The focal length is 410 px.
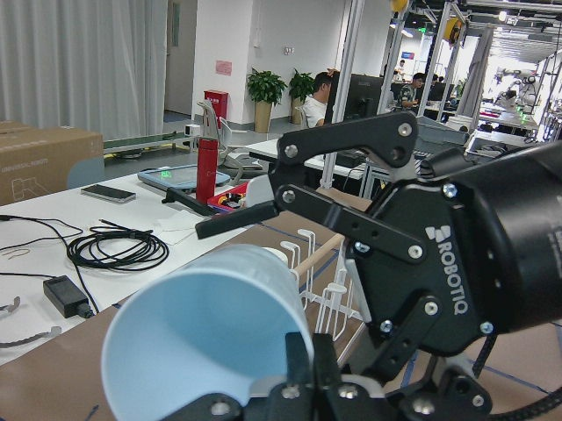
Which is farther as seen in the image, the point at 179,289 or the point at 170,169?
the point at 170,169

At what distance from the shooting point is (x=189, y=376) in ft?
0.62

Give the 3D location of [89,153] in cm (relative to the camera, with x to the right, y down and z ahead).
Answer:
(-145.4, -43.8, 305.2)

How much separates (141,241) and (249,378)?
3.033 feet

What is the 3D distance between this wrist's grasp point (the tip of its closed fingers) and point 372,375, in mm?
36

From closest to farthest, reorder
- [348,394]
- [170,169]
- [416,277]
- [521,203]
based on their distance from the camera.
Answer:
[348,394] → [521,203] → [416,277] → [170,169]

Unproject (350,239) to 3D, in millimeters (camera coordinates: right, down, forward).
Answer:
(29, 12, 175)

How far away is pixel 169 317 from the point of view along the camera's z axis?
0.19 metres

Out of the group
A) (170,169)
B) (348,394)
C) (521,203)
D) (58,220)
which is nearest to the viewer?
(348,394)

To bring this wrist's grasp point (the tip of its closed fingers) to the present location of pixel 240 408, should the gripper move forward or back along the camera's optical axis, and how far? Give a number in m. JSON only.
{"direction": "back", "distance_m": 0.051}

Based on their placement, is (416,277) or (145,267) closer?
(416,277)

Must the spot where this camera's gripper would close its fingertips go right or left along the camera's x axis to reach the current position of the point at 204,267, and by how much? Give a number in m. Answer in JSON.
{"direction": "left", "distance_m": 0.043}

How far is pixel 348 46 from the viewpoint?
4.222 feet

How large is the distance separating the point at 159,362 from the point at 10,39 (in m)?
3.82

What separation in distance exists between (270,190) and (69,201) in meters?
1.26

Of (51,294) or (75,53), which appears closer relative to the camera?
(51,294)

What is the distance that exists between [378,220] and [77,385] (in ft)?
1.72

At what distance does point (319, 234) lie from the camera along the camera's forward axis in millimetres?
1090

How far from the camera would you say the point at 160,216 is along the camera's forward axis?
1245 millimetres

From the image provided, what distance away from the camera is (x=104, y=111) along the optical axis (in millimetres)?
4010

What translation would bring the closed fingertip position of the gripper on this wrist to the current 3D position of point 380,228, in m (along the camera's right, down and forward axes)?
(0.029, -0.051, 0.011)

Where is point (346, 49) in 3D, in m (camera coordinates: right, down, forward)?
(0.201, -0.518, 1.294)

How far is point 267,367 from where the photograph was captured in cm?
19.8

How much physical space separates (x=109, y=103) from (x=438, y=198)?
172.20 inches

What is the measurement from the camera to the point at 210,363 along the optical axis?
0.20 metres

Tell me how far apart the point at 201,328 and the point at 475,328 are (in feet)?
0.43

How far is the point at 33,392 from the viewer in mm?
510
